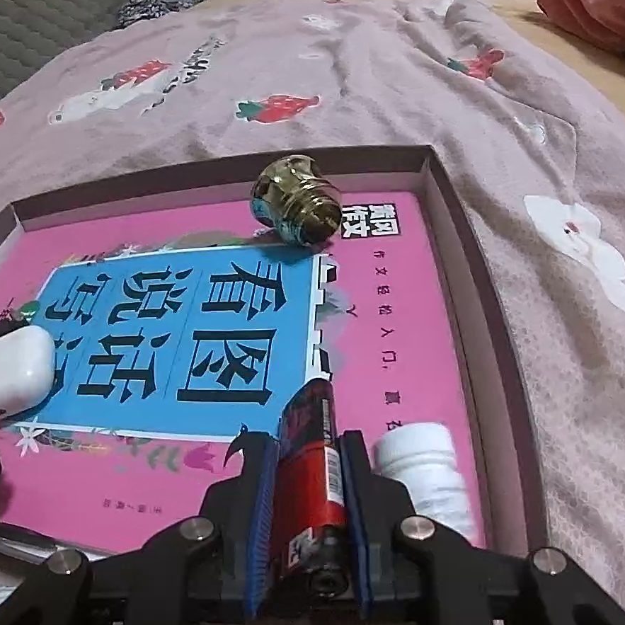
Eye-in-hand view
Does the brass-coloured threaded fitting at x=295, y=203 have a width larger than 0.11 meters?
No

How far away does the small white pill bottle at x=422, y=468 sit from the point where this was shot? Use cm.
Approx. 11.3 centimeters

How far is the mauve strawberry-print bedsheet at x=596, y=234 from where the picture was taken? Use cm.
Approx. 22.4 centimeters

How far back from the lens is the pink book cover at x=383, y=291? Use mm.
Approx. 196 millimeters

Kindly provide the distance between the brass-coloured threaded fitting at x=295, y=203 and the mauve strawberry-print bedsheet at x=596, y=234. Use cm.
Approx. 18.8 centimeters

